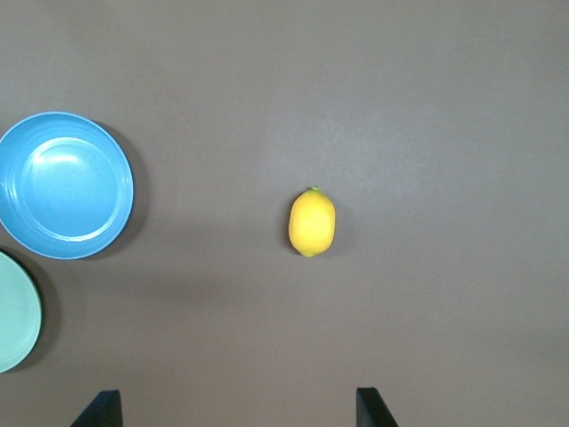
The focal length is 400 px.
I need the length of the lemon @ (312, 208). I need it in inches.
3.6 in
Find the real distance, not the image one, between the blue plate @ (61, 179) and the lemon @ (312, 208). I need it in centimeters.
35.0 cm
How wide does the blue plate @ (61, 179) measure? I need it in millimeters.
197 mm
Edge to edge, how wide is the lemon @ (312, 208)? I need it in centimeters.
5.6 cm
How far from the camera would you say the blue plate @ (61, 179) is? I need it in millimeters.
551 mm
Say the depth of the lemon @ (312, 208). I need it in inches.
19.7 in
